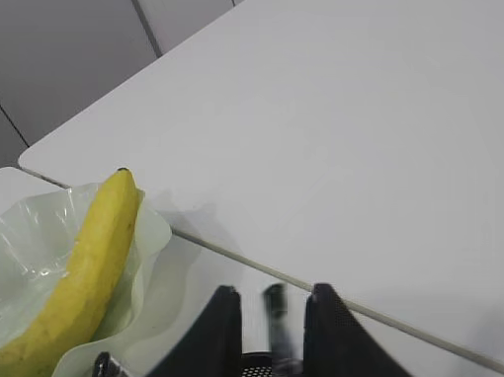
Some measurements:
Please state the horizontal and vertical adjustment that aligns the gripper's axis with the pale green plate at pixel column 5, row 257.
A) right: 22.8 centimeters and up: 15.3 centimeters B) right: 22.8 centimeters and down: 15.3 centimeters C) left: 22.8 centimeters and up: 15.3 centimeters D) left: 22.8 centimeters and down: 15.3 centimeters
D) left: 22.8 centimeters and down: 15.3 centimeters
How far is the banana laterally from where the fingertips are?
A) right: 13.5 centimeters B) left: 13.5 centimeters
B) left: 13.5 centimeters
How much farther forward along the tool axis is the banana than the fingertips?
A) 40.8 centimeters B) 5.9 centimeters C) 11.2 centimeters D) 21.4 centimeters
D) 21.4 centimeters
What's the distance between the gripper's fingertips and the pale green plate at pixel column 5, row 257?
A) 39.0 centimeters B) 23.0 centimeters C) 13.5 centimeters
A) 39.0 centimeters
